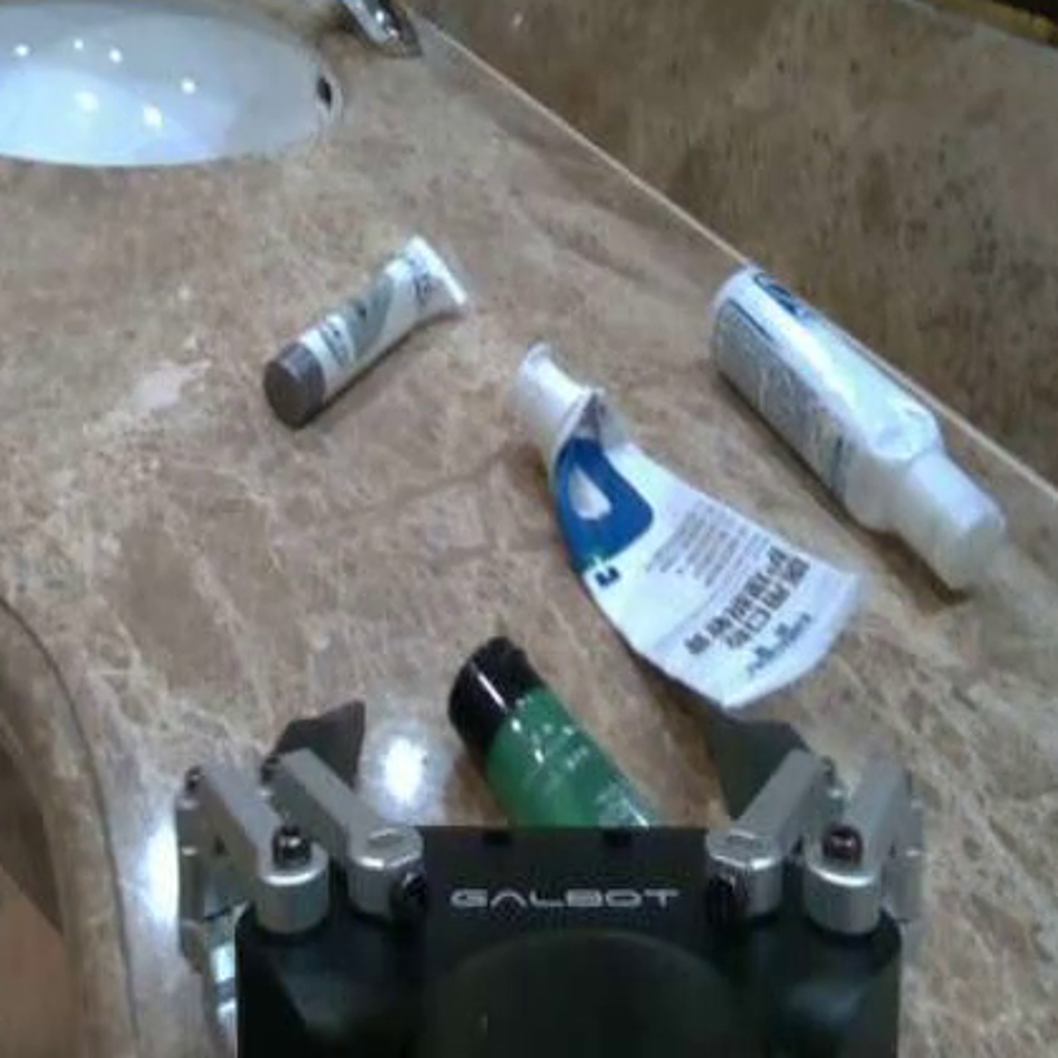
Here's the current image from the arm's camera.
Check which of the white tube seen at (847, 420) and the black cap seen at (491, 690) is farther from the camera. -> white tube
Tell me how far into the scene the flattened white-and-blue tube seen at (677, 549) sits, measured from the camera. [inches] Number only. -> 10.9
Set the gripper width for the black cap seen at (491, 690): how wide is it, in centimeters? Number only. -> 1.7
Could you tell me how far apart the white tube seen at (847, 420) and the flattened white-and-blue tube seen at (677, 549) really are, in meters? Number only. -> 0.086
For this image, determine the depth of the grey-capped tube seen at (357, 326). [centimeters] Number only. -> 33.6
